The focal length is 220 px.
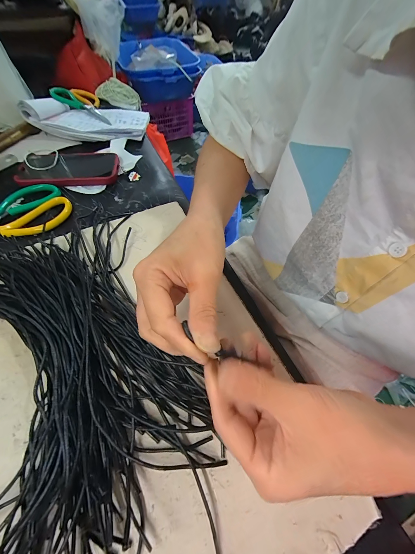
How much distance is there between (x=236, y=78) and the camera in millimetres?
241

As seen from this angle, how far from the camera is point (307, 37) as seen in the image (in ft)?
0.607

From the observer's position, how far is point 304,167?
0.714 ft

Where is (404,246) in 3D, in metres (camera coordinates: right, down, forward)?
(0.163, -0.025, 0.182)

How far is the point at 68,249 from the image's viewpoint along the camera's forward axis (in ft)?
0.924

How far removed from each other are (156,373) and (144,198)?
28.3 cm

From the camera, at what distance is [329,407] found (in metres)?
0.120

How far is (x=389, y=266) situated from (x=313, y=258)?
0.231ft

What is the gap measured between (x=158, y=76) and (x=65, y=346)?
2006 mm

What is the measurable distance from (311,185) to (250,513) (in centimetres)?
28.7

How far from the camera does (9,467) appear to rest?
0.572ft

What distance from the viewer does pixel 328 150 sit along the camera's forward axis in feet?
0.657

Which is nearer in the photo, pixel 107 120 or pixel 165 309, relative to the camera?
pixel 165 309

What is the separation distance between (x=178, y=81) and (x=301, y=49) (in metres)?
1.967

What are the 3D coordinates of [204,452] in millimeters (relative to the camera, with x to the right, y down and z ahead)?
(-3, 146, 183)

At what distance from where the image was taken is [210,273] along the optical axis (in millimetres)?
160

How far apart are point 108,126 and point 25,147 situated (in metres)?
0.166

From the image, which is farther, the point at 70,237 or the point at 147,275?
the point at 70,237

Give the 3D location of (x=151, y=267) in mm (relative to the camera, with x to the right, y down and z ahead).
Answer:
(-40, -7, 157)

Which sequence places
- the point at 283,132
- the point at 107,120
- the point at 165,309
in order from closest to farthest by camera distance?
the point at 165,309
the point at 283,132
the point at 107,120

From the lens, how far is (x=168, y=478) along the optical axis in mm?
175

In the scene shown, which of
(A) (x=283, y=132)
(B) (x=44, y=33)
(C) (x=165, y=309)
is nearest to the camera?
(C) (x=165, y=309)

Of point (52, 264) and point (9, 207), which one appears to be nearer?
point (52, 264)
